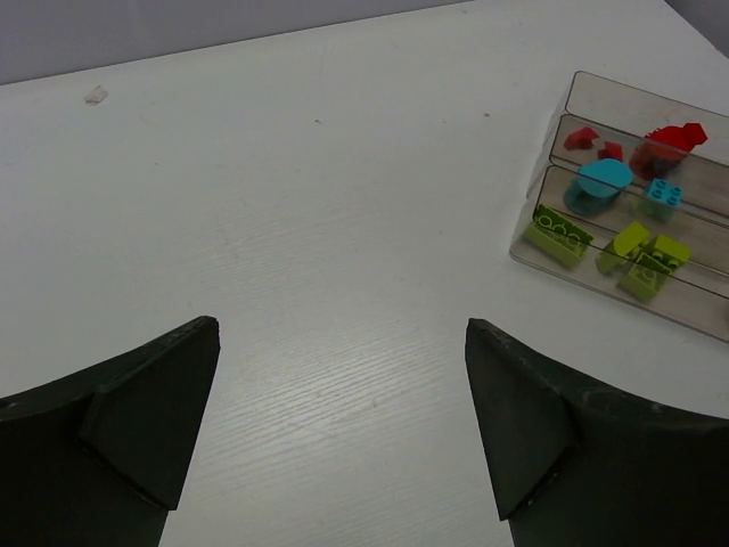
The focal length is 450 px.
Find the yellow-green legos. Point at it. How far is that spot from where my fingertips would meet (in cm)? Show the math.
Where the fingertips would meet: pixel (339, 328), depth ≈ 14.9 cm
Yellow-green legos: pixel (557, 234), depth ≈ 41.7 cm
Ahead = object depth − fingertip depth = 41.7 − 14.9 = 26.8 cm
Right of the fingertips ≈ 19.4 cm
Down from the fingertips ≈ -5.8 cm
Straight-line distance = √(ahead² + right² + down²) = √(26.8² + 19.4² + (-5.8)²) = 33.6 cm
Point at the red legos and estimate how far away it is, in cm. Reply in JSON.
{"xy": [674, 137], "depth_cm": 49.8}
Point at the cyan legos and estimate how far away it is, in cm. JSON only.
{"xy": [604, 178], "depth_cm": 46.5}
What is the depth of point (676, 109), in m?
0.49
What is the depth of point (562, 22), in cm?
64.1
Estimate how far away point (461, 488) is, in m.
0.35
